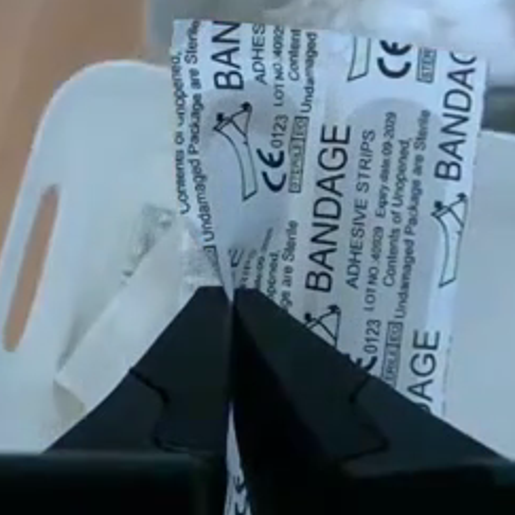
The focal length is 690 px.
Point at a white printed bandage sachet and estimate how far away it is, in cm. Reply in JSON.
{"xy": [327, 130], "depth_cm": 11.3}
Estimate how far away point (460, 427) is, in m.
0.252
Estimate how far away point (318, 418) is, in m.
0.065
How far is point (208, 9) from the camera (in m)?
0.291
